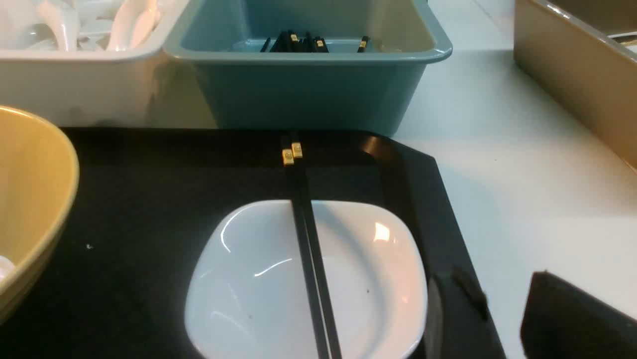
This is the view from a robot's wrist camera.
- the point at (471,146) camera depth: 42.0 cm
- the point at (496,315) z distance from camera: 27.5 cm
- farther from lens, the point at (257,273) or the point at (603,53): the point at (603,53)
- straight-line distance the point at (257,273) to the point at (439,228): 12.1 cm
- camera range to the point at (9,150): 27.6 cm
